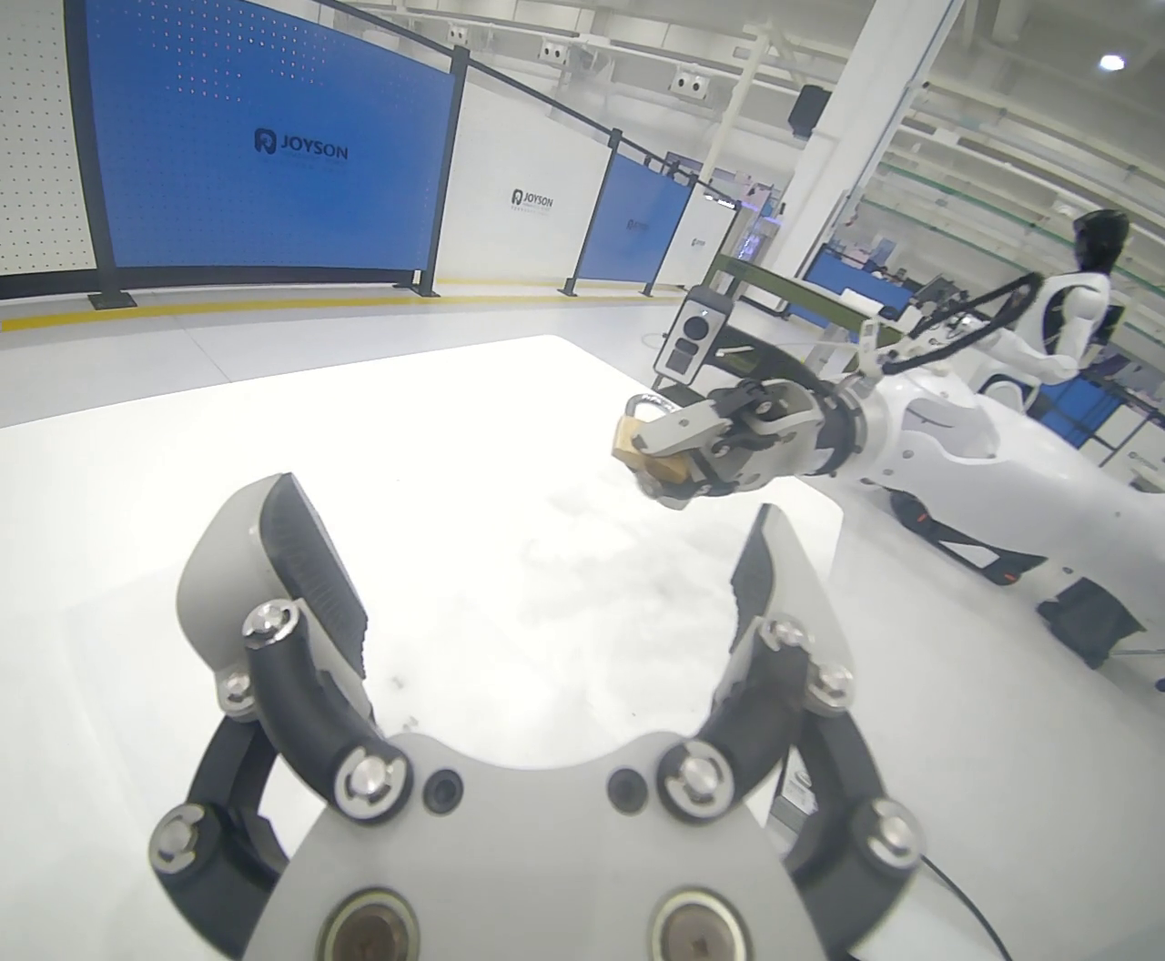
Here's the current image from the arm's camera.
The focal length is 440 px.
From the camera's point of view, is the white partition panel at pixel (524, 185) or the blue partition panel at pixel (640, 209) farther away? blue partition panel
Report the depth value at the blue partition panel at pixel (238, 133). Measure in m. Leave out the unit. 1.460
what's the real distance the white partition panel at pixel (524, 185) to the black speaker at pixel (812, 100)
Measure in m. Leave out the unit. 3.384
